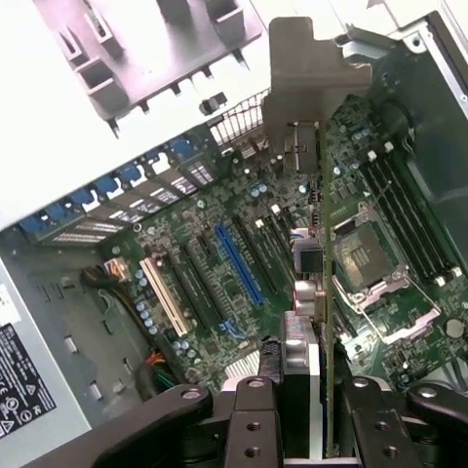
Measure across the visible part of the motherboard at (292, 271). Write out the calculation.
Real size ≈ 31.9 cm
Endpoints: (151, 335), (429, 210)
Apparent size = √((429 − 151)² + (335 − 210)²) = 305 px
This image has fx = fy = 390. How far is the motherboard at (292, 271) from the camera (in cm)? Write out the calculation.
Distance = focal length × real size ÷ apparent size = 390 × 31.9 ÷ 305 = 40.8 cm
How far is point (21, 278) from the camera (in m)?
0.263
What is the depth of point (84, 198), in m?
0.282
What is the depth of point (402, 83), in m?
0.330
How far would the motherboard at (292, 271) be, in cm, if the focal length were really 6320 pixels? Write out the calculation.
Distance = focal length × real size ÷ apparent size = 6320 × 31.9 ÷ 305 = 661.0 cm
